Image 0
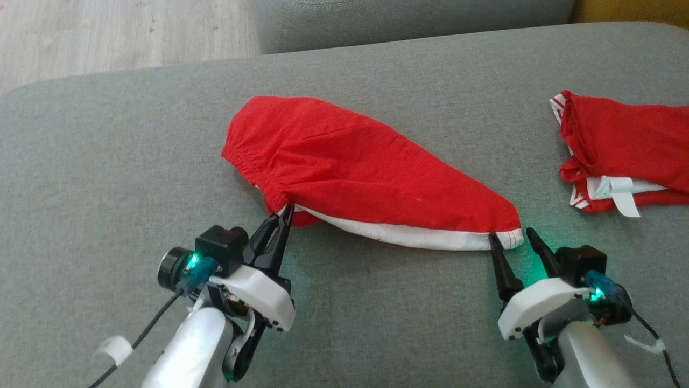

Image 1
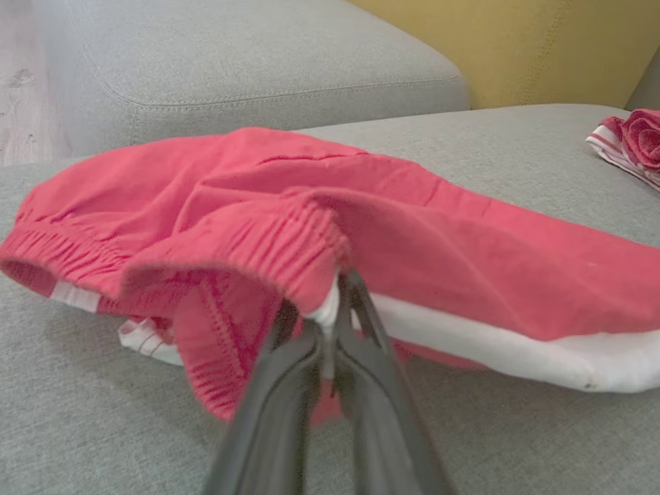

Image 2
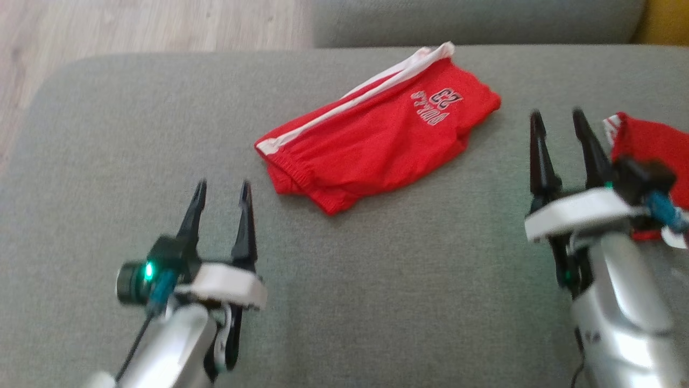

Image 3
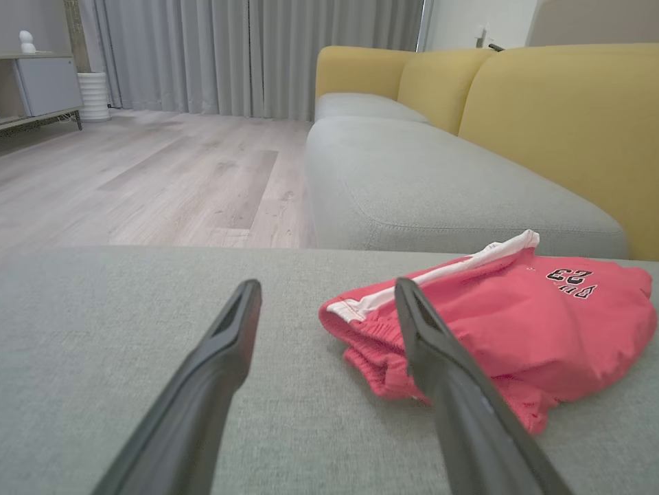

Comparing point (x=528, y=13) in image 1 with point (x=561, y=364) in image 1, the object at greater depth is point (x=528, y=13) in image 1.
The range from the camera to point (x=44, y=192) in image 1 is 182 millimeters.
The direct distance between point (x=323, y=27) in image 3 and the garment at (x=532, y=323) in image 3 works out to 3496 millimeters.
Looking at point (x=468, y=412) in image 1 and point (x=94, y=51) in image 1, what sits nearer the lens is point (x=468, y=412) in image 1.
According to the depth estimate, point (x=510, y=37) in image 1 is 670 millimeters from the camera.
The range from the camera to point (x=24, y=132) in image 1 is 989 millimeters.
